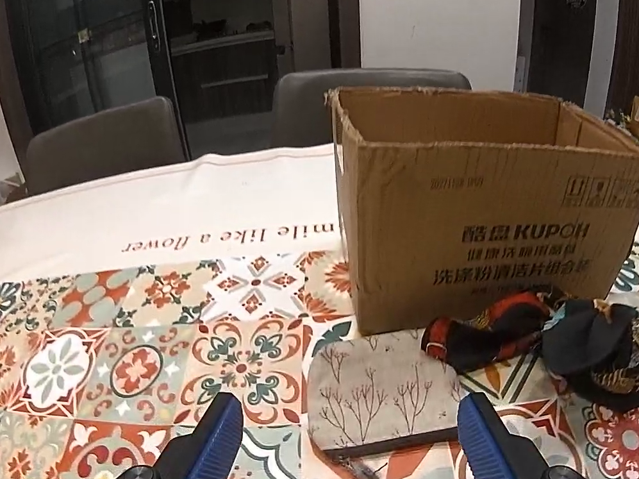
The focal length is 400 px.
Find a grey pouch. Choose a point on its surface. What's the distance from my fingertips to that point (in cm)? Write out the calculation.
Where the fingertips would meet: at (349, 400), depth ≈ 13.1 cm
Grey pouch: at (387, 401), depth ≈ 24.2 cm
Forward = object depth − fingertip depth = 24.2 − 13.1 = 11.1 cm
Right of the fingertips ≈ 2.4 cm
Down from the fingertips ≈ 3.0 cm
Total distance = √(forward² + right² + down²) = √(11.1² + 2.4² + 3.0²) = 11.7 cm
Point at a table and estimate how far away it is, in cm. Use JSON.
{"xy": [54, 221], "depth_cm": 49.1}
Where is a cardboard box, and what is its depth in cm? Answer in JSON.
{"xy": [489, 221], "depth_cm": 23.3}
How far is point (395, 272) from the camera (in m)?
0.25
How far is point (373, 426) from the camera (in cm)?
23.1
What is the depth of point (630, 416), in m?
0.23
